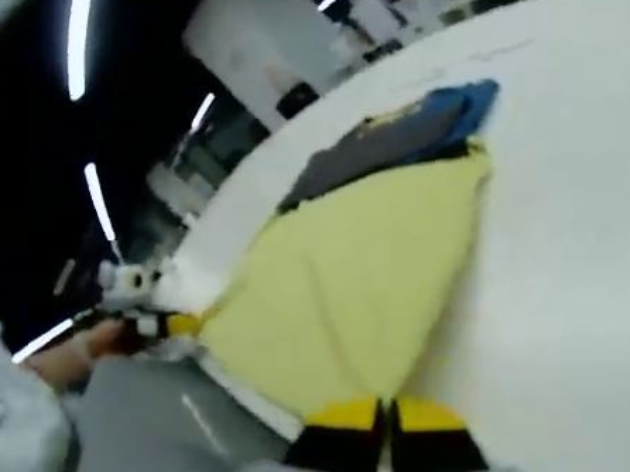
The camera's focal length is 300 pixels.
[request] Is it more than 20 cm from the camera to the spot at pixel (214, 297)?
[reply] yes
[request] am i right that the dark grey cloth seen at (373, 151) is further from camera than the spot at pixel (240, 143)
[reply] no
